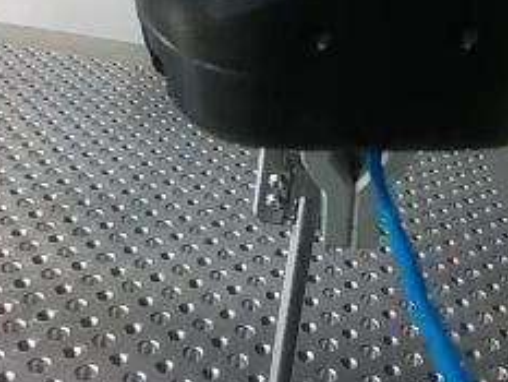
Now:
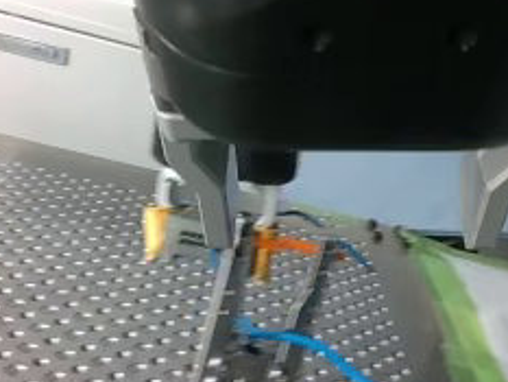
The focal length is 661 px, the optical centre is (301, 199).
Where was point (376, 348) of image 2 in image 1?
[477, 214]
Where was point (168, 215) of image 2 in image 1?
hidden
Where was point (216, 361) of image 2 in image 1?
[275, 180]
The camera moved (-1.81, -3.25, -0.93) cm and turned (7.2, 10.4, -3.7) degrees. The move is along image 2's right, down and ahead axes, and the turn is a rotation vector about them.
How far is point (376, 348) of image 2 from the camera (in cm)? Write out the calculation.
Same point in image 1: (477, 214)
Lens distortion: small
Without the rotation = (477, 214) rotated by (-7.2, -10.4, 3.7) degrees = (350, 304)
Shift in y = 304 − 348 = -44 px
Pixels from centre = 304 − 199 = 105 px
Depth = (focal length × move down − pixels from centre × move ahead) ÷ shift = (661 × (-3.25) − 105 × (-0.93)) ÷ (-44) = (-2148.25 − (-97.65)) ÷ (-44) = -2050.6 ÷ (-44) = 46.6 cm
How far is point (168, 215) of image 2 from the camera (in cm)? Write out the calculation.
Same point in image 1: hidden, so can't triangulate
Depth ≈ 33.1 cm
